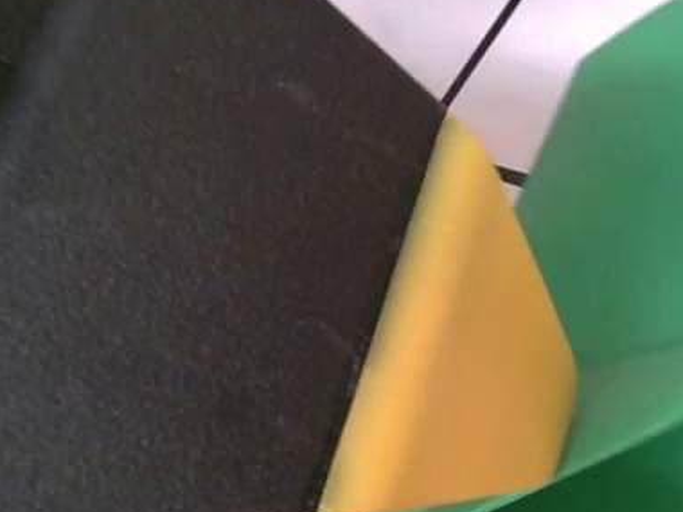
sensor-to-spot at pixel (313, 24) distance = 0.057 meters.
camera-to-spot at pixel (322, 52) distance = 0.057 meters.
the spot at pixel (457, 441) depth (from camera) = 0.057 meters.
depth of the spot at pixel (279, 176) = 0.053 meters.
Euclidean the spot at pixel (322, 52)–the spot at pixel (457, 441) = 0.033 meters.
lens-to-spot at pixel (115, 268) distance = 0.047 meters.
